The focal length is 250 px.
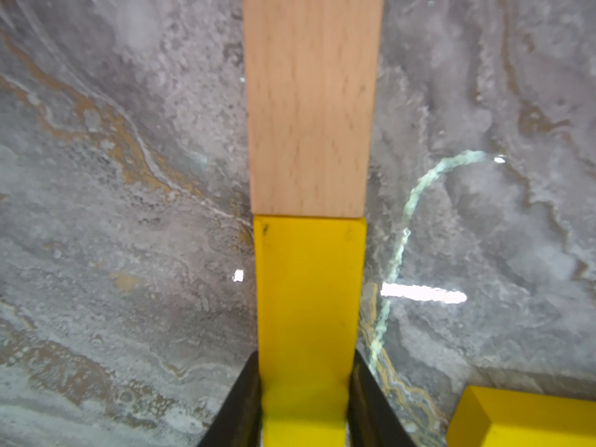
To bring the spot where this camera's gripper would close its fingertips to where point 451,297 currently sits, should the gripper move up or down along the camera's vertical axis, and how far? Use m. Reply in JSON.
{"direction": "up", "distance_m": 0.025}

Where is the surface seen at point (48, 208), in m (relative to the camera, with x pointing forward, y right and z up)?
(0.084, -0.081, 0.005)

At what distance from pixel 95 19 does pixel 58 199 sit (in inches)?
2.04

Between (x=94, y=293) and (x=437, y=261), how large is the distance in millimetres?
121

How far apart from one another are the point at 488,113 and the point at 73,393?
0.594 feet

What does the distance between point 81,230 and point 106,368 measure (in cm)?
5.6

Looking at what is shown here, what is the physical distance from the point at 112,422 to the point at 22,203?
0.094 m

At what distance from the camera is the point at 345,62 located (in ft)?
0.174

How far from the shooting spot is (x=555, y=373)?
0.307 feet

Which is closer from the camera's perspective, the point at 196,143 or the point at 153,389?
the point at 196,143

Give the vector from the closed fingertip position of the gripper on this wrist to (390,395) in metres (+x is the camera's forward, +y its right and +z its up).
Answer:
(0.005, 0.034, -0.016)

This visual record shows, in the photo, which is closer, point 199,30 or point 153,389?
point 199,30

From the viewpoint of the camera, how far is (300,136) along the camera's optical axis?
0.058 metres

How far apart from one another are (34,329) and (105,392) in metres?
0.036

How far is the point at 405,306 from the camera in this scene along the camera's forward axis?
8.8 centimetres

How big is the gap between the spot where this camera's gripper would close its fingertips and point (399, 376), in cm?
3.7

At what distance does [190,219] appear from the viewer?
82 millimetres

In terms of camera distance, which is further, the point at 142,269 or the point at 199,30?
the point at 142,269

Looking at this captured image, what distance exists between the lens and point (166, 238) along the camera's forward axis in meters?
0.085

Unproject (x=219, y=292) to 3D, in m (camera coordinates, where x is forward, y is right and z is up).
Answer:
(0.090, -0.027, -0.023)

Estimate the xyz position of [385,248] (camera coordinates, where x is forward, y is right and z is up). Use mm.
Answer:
(82, 29, -8)

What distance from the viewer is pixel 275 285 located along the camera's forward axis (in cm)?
7.0

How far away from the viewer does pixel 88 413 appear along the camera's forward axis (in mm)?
113

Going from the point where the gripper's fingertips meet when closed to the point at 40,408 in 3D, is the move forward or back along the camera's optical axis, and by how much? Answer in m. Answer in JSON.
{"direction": "forward", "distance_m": 0.018}

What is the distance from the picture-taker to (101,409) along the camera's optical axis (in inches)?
4.40
